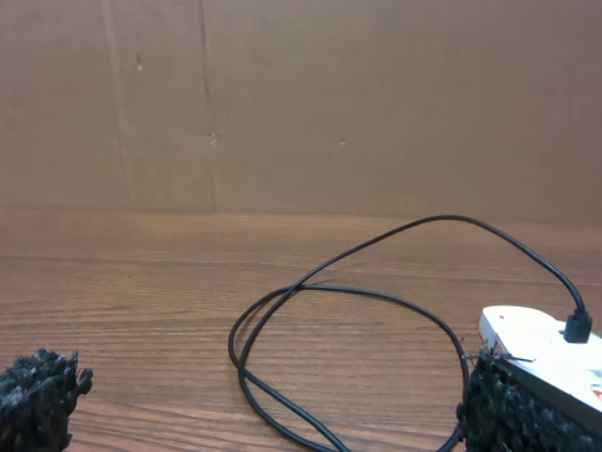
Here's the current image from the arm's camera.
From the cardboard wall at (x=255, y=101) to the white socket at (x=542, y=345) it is 45.4 cm.
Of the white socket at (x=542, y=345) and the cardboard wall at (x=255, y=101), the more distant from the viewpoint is the cardboard wall.
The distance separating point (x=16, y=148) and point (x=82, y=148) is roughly 11.6 cm.
